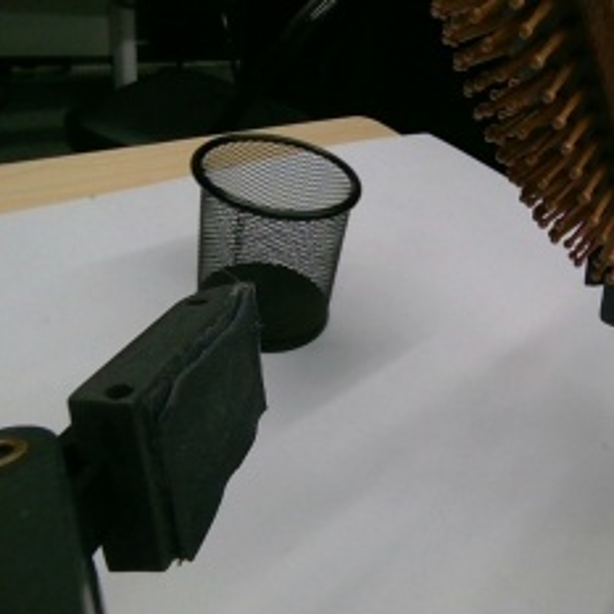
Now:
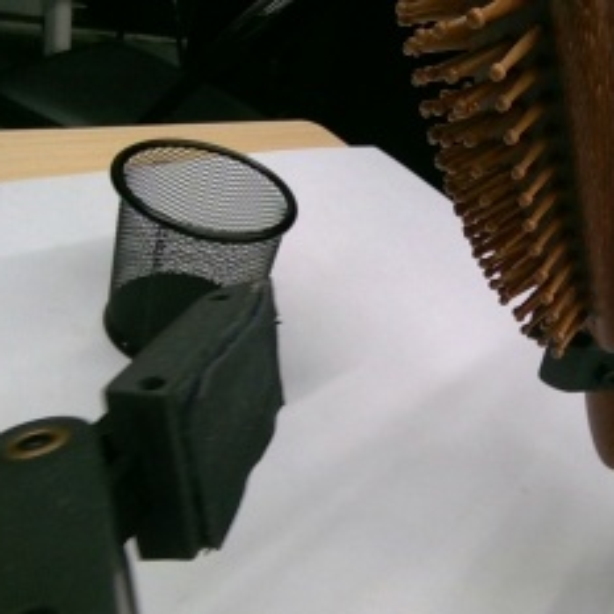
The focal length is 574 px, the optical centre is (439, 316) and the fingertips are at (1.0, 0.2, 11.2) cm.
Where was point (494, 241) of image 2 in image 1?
[537, 176]
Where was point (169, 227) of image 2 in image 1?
[247, 211]
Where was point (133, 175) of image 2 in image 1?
[210, 169]
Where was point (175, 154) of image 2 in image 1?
[244, 148]
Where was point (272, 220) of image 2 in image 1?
[340, 197]
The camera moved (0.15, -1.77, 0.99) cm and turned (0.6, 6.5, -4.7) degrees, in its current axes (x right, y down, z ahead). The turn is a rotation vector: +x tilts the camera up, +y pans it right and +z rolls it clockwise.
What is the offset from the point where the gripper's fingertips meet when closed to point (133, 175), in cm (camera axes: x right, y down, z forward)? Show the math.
In image 1: (210, 169)
Lens distortion: small
With the camera's turn undone = (210, 169) rotated by (-0.6, -6.5, 4.7) degrees = (145, 146)
Disparity in y = 146 - 175 = -29 px
Pixels from centre = 146 - 316 = -170 px
Depth = (focal length * move down - pixels from centre * move ahead) / disparity = (574 * (-1.77) - (-170) * 0.99) / (-29) = (-1015.98 - (-168.3)) / (-29) = -847.68 / (-29) = 29.2 cm
Right of the camera ≈ -15.8 cm
Down from the camera ≈ -7.3 cm
From the fingertips = (right, down, depth) - fingertips = (-15.8, -7.3, 29.2) - (1.0, 0.2, 11.2) = (-16.8, -7.5, 18.0) cm
Between the fingers? no
